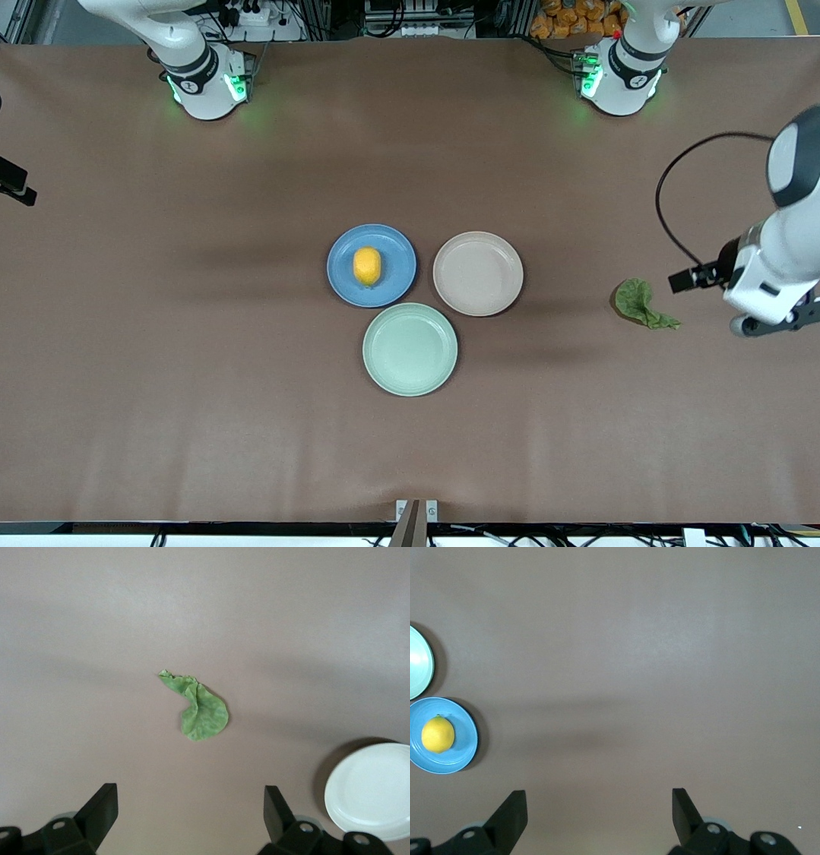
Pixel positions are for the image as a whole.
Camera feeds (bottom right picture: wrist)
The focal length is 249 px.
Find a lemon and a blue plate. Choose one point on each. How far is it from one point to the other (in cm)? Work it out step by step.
Lemon: at (437, 735), depth ≈ 57.3 cm
Blue plate: at (466, 743), depth ≈ 62.1 cm
Offset across the image ≈ 4.9 cm
Depth offset = 62.1 − 57.3 = 4.8 cm
Straight-line distance = √(offset across the image² + depth offset²) = √(4.9² + 4.8²) = 6.9 cm
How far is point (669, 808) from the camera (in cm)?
64.1
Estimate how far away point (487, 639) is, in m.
0.599
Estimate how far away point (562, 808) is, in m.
0.652
